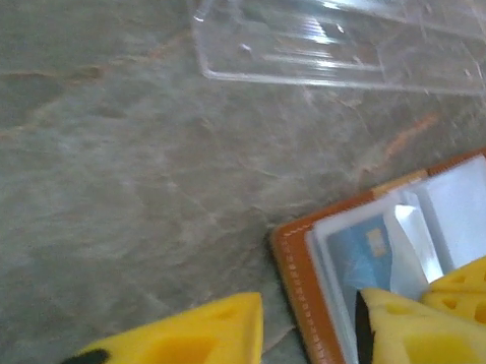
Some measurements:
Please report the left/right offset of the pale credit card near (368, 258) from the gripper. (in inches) 1.0in right
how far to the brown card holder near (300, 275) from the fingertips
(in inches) About 2.1in
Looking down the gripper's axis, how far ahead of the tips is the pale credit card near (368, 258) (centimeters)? About 6.2cm
